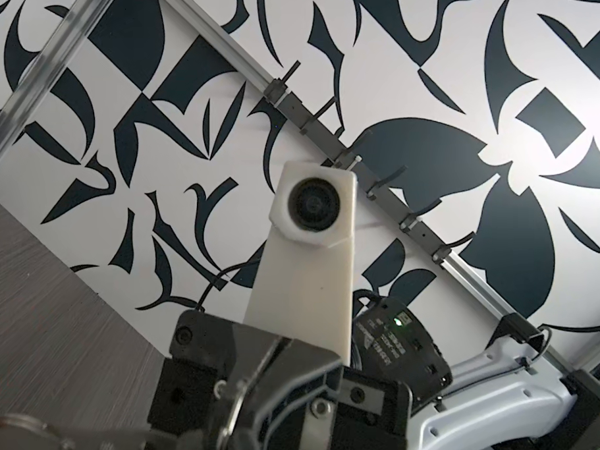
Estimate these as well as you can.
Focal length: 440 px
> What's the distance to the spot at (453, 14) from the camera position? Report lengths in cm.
Approximately 75.6 centimeters.
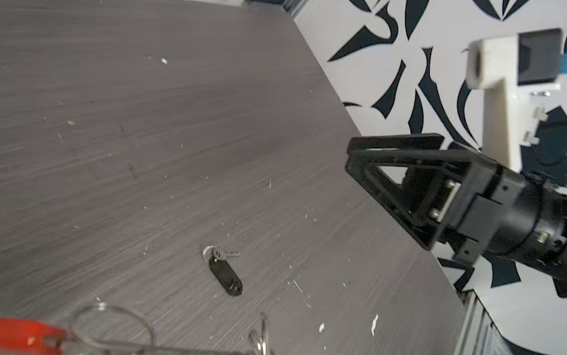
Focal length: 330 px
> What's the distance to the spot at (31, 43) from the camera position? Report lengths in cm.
Approximately 33.4 centimeters.
